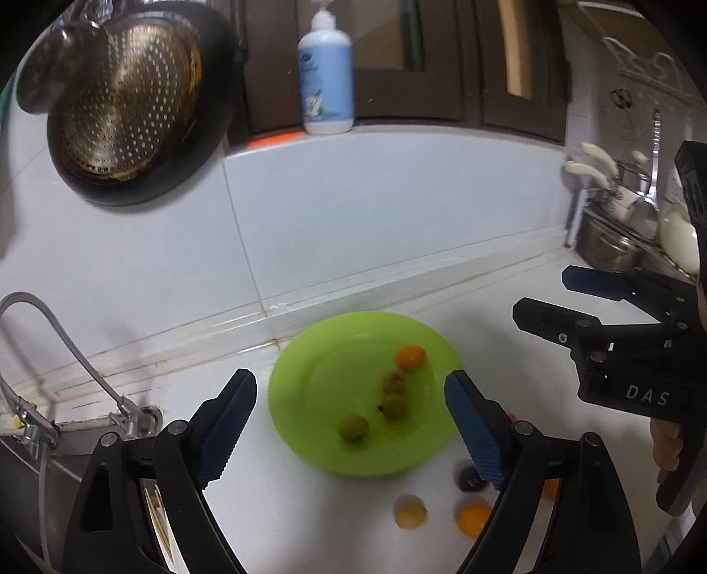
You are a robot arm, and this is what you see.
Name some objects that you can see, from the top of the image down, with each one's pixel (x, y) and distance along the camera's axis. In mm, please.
- orange fruit: [410, 358]; 290 mm
- green plate: [334, 368]; 316 mm
- yellow fruit: [393, 381]; 270 mm
- green fruit: [393, 406]; 249 mm
- green fruit: [352, 427]; 237 mm
- dark purple fruit: [469, 480]; 181 mm
- yellow fruit: [411, 515]; 166 mm

